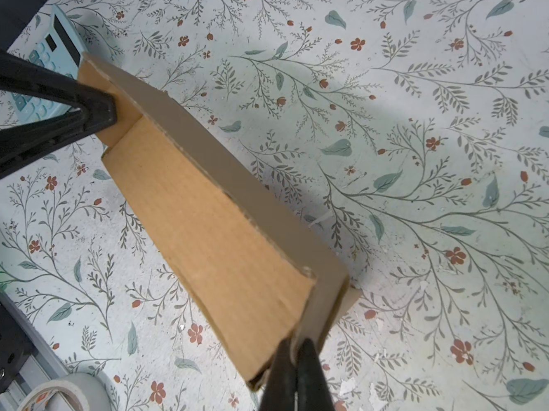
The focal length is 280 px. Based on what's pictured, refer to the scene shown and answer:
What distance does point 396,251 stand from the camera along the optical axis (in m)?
0.258

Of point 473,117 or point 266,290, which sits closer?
point 266,290

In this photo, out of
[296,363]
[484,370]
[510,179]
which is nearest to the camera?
[296,363]

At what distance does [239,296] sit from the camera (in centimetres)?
12.0

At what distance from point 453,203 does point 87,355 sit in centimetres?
41.3

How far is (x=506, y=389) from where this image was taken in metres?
0.214

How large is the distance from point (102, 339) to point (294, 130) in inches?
11.93

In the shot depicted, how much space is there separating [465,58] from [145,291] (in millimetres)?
423

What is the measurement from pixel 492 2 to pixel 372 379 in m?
0.388

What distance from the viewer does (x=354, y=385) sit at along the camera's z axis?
0.810 ft

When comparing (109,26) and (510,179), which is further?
(109,26)

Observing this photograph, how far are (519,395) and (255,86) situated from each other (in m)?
0.382

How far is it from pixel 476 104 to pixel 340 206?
17.1 cm

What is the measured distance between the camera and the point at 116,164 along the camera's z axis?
0.526ft

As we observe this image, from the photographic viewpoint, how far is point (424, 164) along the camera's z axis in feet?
0.876

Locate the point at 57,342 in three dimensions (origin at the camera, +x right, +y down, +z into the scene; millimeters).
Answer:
(-244, 145, 343)

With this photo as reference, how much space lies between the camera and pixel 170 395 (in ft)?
0.961

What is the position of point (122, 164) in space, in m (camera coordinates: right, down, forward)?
(-0.082, -0.021, 0.158)

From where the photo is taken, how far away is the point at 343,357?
0.254 metres

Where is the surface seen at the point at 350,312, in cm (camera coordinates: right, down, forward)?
(7.3, 9.5, 26.0)

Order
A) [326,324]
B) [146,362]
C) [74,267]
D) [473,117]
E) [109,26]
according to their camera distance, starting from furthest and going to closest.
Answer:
1. [109,26]
2. [74,267]
3. [146,362]
4. [473,117]
5. [326,324]

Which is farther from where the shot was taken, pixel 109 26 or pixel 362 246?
pixel 109 26

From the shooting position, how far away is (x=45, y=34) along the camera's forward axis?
1.420 feet
